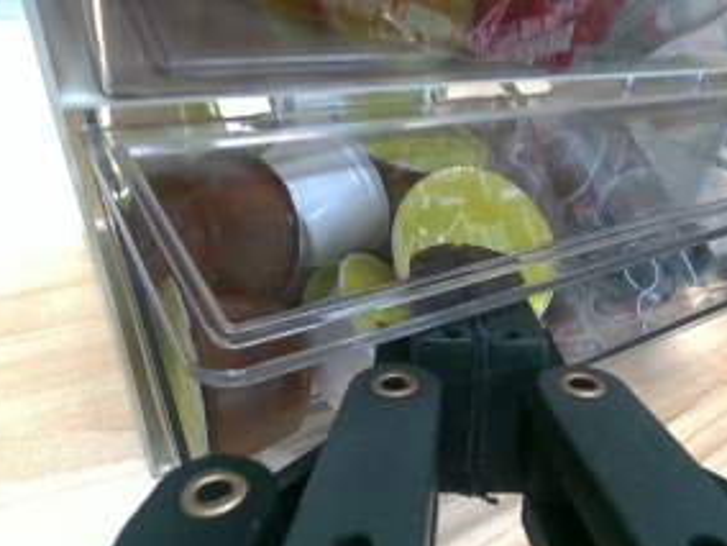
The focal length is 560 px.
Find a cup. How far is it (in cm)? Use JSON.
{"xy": [323, 167], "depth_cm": 17.1}
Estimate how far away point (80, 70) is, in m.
0.111
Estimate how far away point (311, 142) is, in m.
0.173
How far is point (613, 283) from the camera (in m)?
0.231
